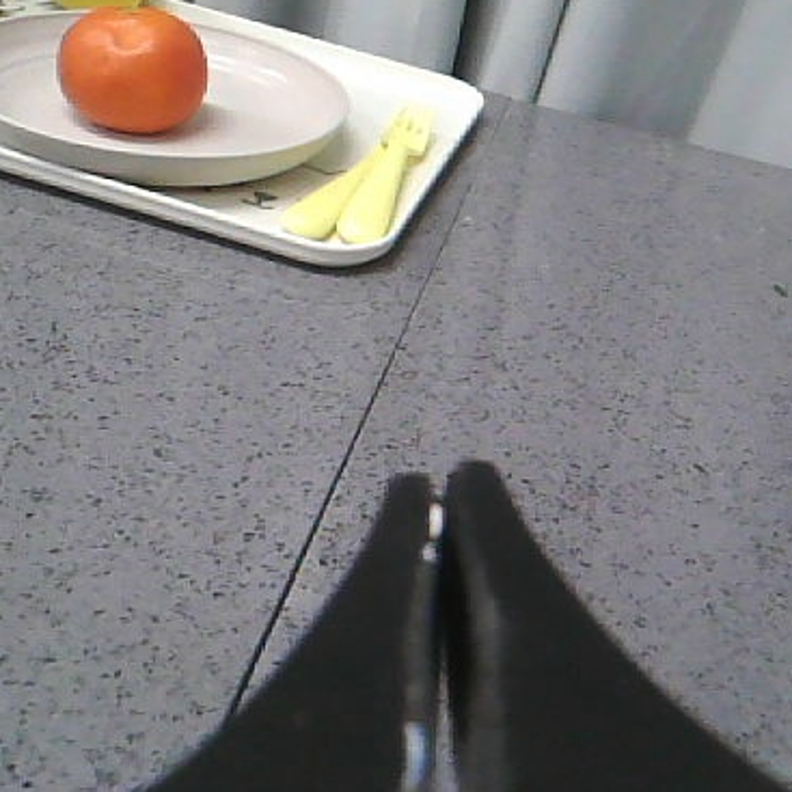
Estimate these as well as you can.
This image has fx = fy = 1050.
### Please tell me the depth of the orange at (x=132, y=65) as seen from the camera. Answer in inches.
19.5in

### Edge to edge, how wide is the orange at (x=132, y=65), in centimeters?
6.8cm

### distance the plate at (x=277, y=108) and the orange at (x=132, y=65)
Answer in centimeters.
10.8cm

